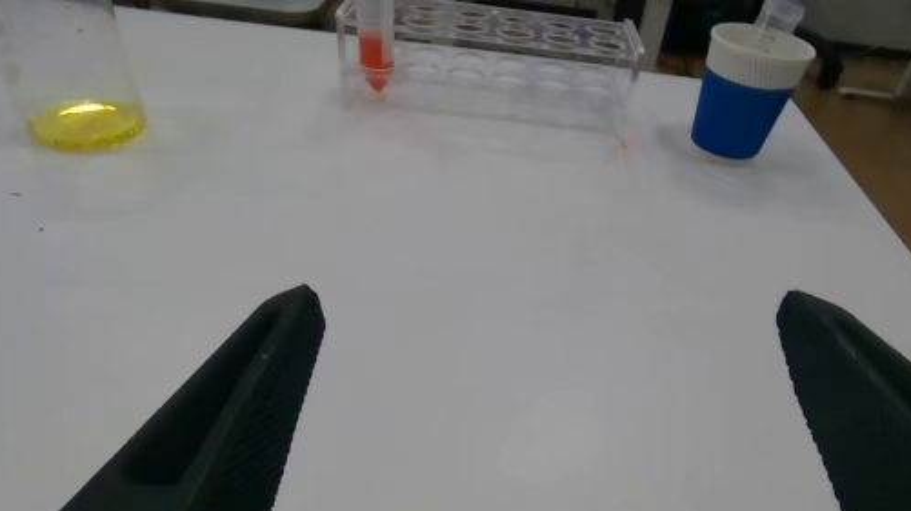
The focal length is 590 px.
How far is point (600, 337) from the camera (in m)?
0.325
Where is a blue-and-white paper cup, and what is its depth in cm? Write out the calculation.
Position in the image: (755, 64)
Opposite edges: (703, 83), (784, 102)
Size in the image = sqrt((784 - 703)^2 + (102 - 83)^2) = 83 px
Actual size: about 6.3 cm
Distance from the camera = focal length * actual size / size in the image = 590 * 6.3 / 83 = 44.8 cm
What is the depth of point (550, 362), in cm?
30.7
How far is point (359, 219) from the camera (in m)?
0.381
